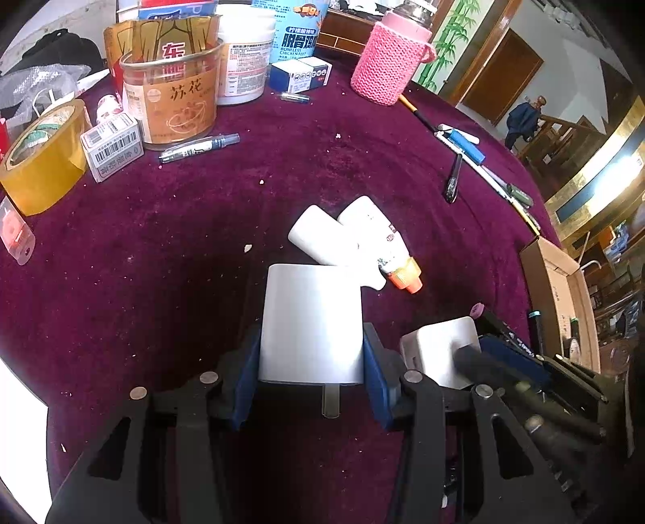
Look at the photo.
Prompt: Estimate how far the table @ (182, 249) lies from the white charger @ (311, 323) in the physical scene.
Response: Approximately 9.0 cm.

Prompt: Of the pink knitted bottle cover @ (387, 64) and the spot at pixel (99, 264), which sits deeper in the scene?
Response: The pink knitted bottle cover @ (387, 64).

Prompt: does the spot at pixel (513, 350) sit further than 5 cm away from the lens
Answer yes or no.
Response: Yes.

